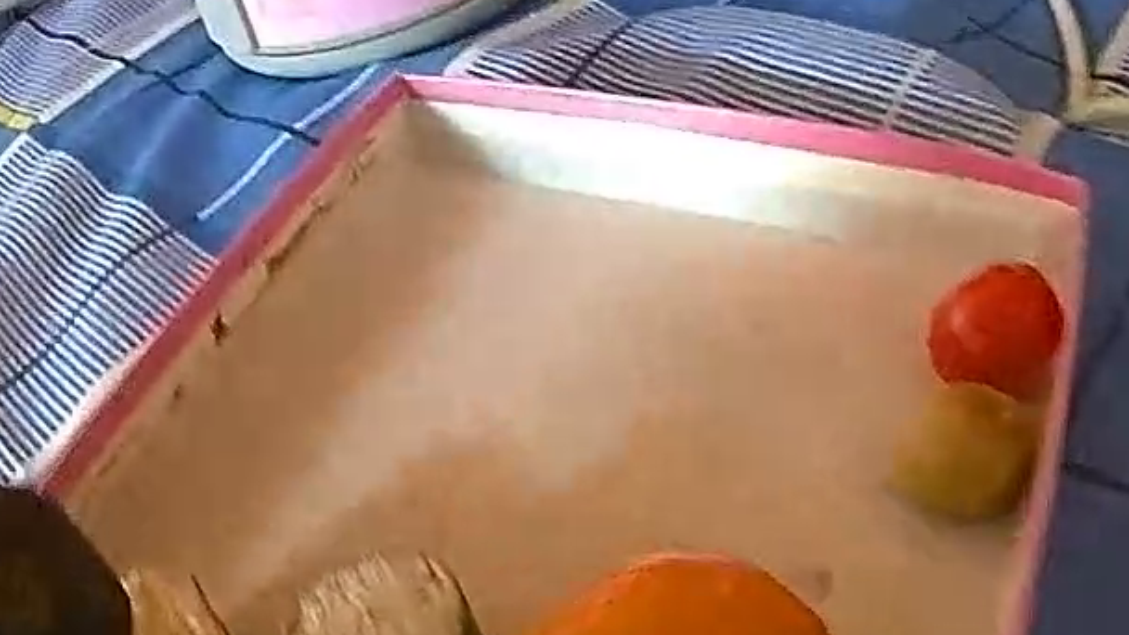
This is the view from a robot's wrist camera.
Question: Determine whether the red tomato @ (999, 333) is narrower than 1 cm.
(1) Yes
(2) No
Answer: 2

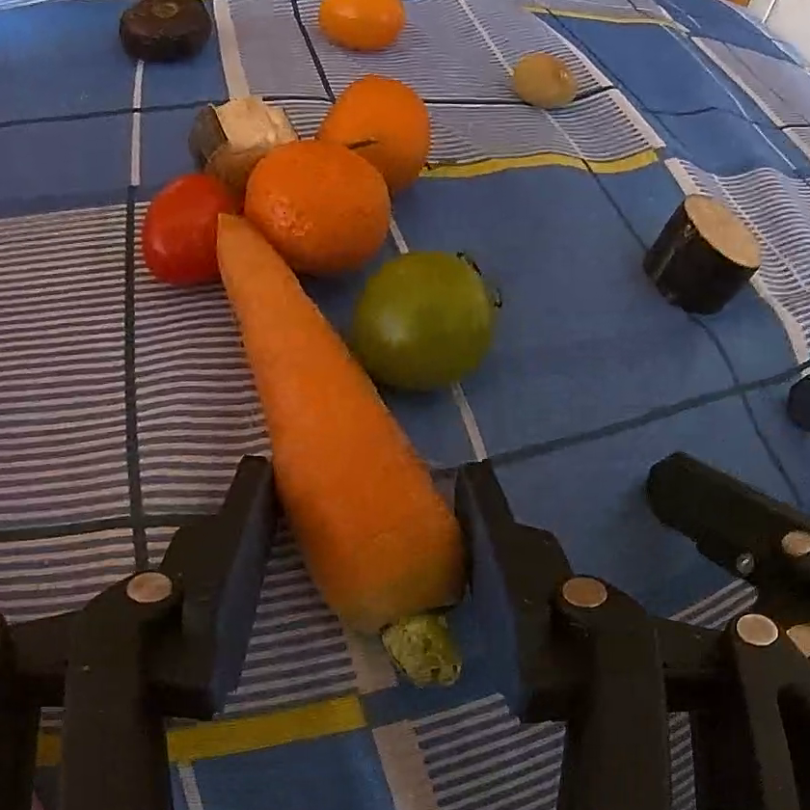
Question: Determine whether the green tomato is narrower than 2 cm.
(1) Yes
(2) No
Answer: 2

